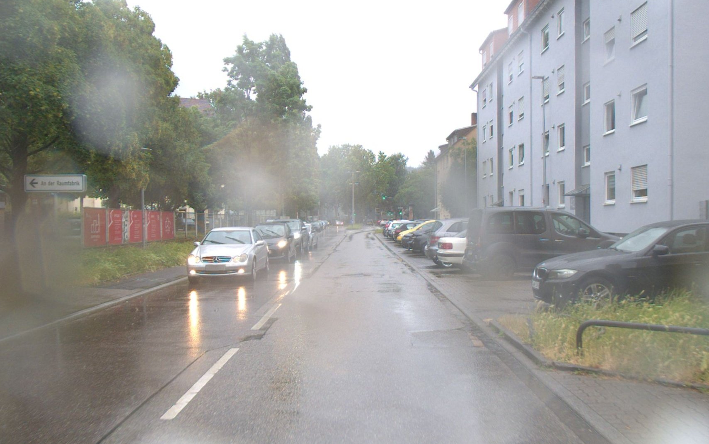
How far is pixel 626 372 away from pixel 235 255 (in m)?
12.0

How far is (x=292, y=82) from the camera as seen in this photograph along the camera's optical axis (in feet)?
125

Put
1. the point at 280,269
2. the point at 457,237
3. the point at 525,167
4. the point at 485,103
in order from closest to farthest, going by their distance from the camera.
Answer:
1. the point at 457,237
2. the point at 280,269
3. the point at 525,167
4. the point at 485,103

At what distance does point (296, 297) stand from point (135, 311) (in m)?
6.07

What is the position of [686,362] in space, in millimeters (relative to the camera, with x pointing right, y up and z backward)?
(3137, -1266, -6366)

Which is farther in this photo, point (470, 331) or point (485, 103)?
point (485, 103)

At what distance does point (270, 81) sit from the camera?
36884 millimetres

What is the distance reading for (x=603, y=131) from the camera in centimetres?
2828

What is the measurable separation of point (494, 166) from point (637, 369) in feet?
149

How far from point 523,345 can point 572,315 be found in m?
0.73

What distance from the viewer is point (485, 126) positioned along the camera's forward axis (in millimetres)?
55549

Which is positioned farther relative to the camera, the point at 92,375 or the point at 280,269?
the point at 280,269

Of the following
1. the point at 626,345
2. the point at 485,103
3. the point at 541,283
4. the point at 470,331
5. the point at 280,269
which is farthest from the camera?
the point at 485,103

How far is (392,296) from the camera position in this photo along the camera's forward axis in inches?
518

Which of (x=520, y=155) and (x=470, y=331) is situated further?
(x=520, y=155)

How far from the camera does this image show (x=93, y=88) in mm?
18750

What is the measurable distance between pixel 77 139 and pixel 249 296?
6.50 metres

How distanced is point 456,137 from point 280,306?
2712 inches

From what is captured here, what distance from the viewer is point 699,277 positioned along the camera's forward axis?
10266mm

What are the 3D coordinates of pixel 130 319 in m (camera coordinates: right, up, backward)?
(-5.72, -2.36, -16.96)

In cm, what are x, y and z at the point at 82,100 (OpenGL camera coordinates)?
(-815, 345, -1995)

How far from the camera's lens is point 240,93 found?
3786 cm

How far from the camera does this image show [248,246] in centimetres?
1746
